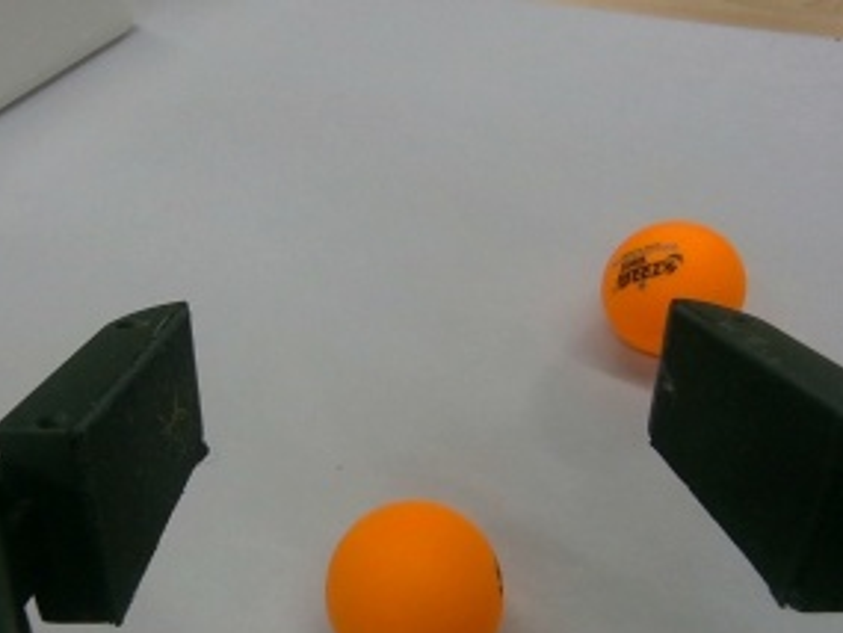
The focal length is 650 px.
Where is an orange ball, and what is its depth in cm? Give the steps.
Pixel: (415, 584)
Opposite edges: (326, 594), (501, 594)
Size in pixels = 501 - 326 = 175 px
Actual size: about 3.7 cm
Distance = focal length * actual size / size in pixels = 650 * 3.7 / 175 = 13.7 cm
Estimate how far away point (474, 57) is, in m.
0.34
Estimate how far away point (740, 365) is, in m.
0.08
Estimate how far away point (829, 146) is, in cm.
25.5
